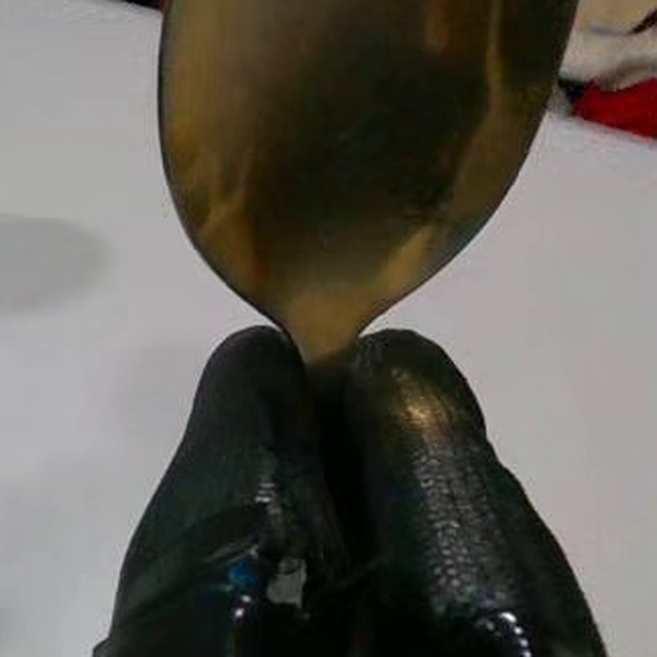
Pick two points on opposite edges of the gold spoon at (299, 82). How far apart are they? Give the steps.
Actual size ~ 4.4 cm
Endpoints: (161, 70), (544, 105)
Size in pixels = sqrt((544 - 161)**2 + (105 - 70)**2) = 385 px
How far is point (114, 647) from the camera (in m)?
0.065
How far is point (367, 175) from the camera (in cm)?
9.2
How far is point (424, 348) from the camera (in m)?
0.095
